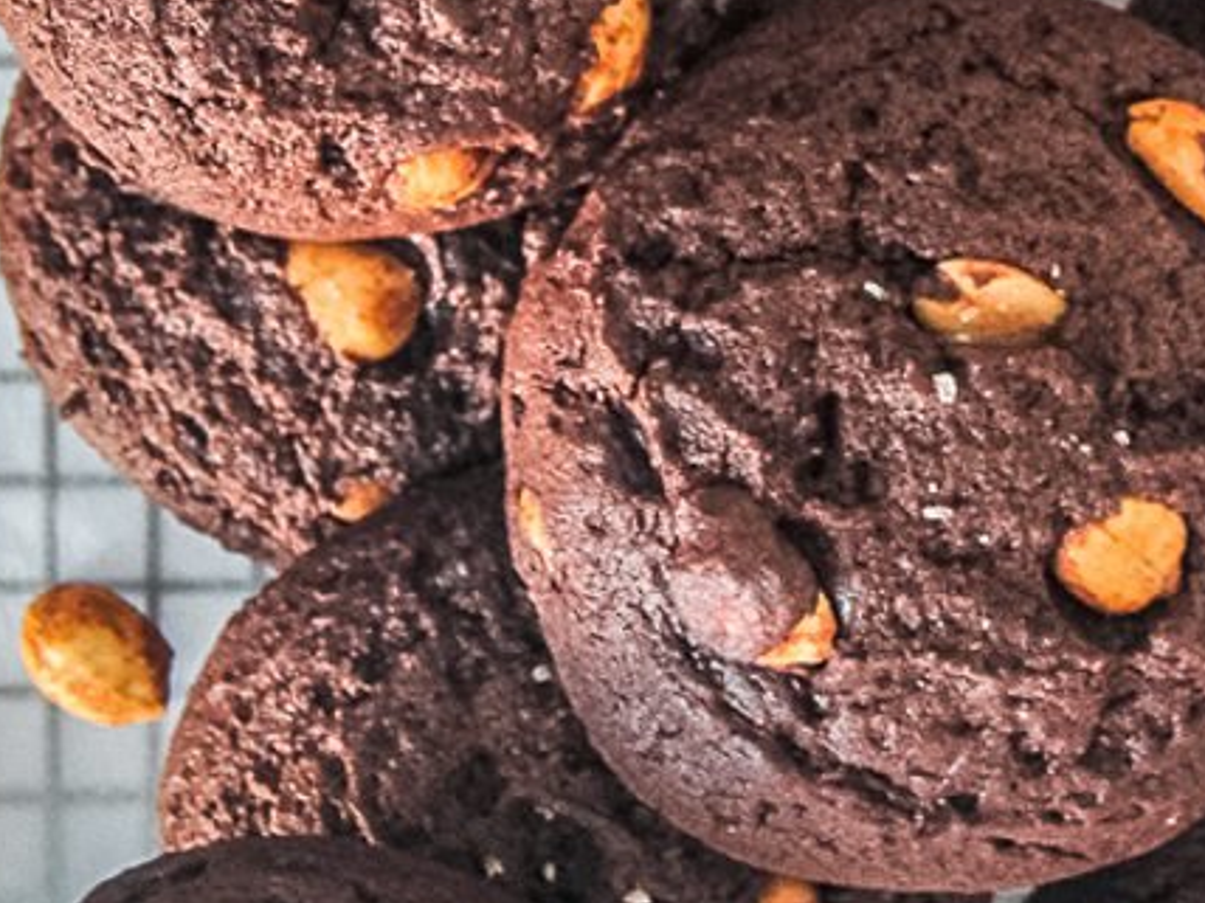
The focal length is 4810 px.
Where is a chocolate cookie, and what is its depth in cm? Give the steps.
Pixel: (938, 437)
Edge pixels: (803, 876), (1088, 4)
Apparent span = √((1088 − 803)² + (876 − 4)²) = 917 px
Actual span ≈ 7.7 cm
Depth = focal length × actual span / apparent span = 4810 × 7.7 / 917 = 40.4 cm
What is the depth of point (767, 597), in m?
0.397
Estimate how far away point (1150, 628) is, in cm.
40.2
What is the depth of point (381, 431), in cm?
45.8
